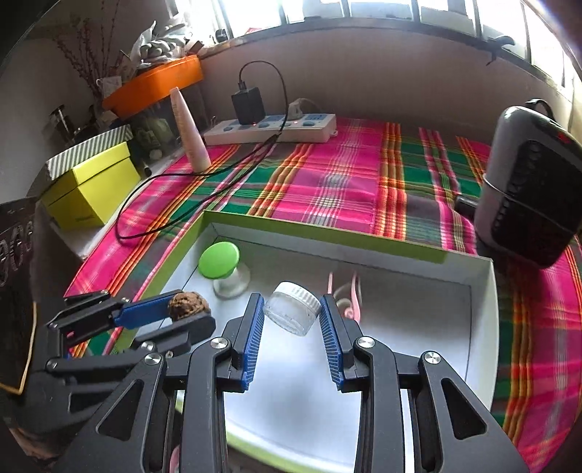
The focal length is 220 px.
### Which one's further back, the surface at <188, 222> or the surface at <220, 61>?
the surface at <220, 61>

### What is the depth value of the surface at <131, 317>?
roughly 4.6 inches

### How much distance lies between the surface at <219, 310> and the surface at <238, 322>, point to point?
roughly 3.1 inches

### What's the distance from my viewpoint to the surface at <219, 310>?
roughly 6.5 inches

